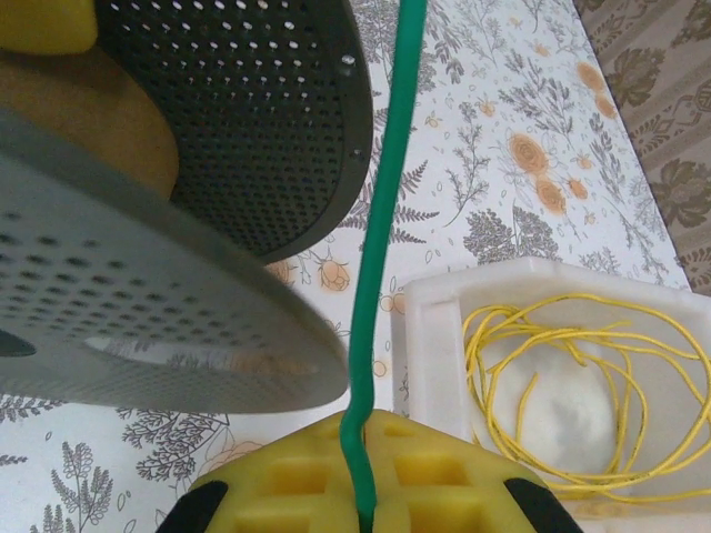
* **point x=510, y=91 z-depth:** 0.40 m
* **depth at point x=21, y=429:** 0.17 m
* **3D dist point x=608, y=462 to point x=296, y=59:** 0.30 m
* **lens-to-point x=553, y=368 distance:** 0.28 m
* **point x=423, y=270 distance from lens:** 0.28 m
